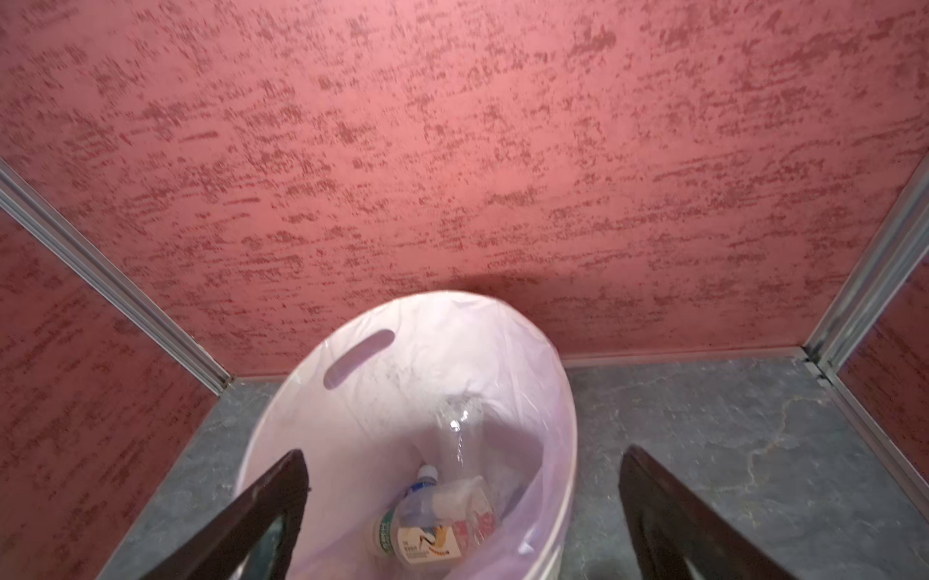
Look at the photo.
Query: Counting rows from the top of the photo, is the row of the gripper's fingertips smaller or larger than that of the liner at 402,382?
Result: Larger.
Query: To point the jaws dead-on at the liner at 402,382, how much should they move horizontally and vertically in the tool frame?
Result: 2.7 inches to the left and 8.1 inches down.
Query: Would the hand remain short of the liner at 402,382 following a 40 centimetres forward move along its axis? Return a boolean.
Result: False
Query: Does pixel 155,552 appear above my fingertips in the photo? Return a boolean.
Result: False.
